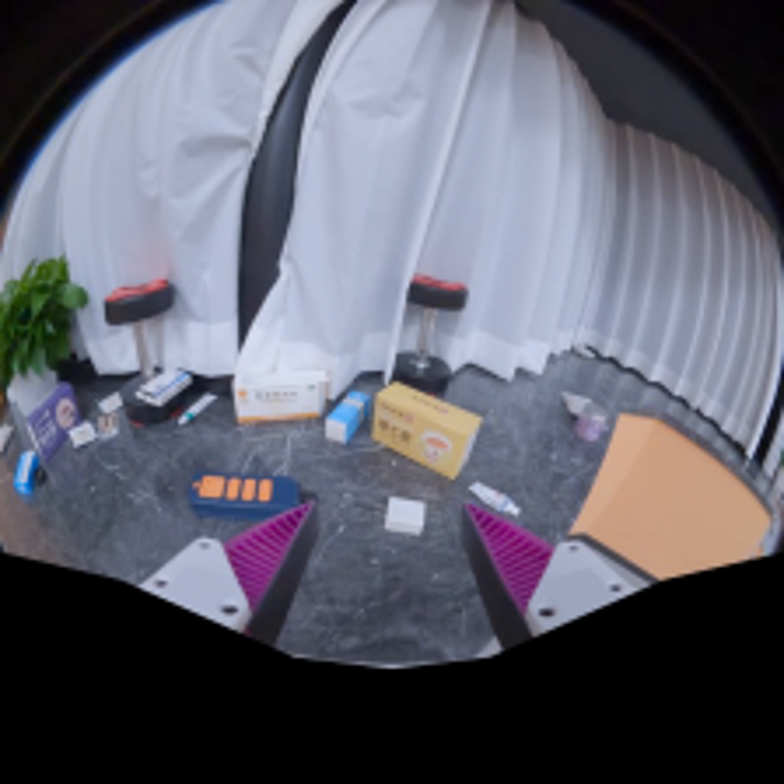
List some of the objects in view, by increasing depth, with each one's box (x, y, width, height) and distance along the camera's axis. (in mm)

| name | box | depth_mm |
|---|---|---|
| dark blue power strip | [189, 472, 112, 50] | 351 |
| white small box | [385, 497, 39, 39] | 396 |
| blue and white box | [136, 371, 56, 35] | 471 |
| yellow cardboard box | [371, 382, 112, 98] | 503 |
| white and orange box | [234, 371, 95, 53] | 561 |
| blue and white box | [326, 392, 45, 52] | 564 |

